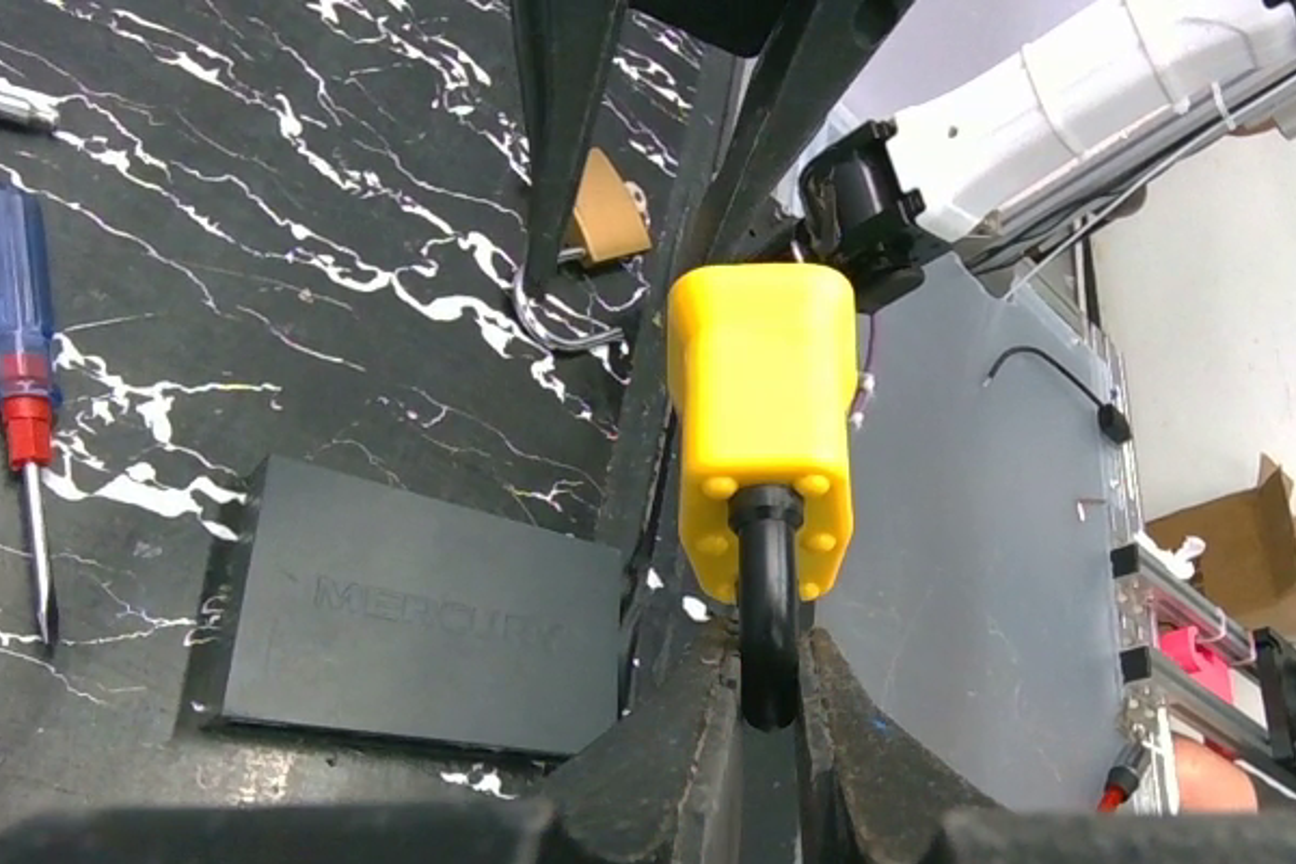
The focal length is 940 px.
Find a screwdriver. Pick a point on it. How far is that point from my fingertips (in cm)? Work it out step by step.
Where the fingertips would meet: at (767, 638), depth: about 14.9 cm
Screwdriver: at (7, 214), depth: about 31.8 cm
Forward = object depth - fingertip depth = 31.8 - 14.9 = 16.9 cm
Right of the fingertips: about -26.5 cm
Down from the fingertips: about -12.5 cm
Total distance = sqrt(forward^2 + right^2 + down^2) = sqrt(16.9^2 + (-26.5)^2 + (-12.5)^2) = 33.8 cm
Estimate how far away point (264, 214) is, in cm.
40.2
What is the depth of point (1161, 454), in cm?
262.5
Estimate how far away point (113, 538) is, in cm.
32.3
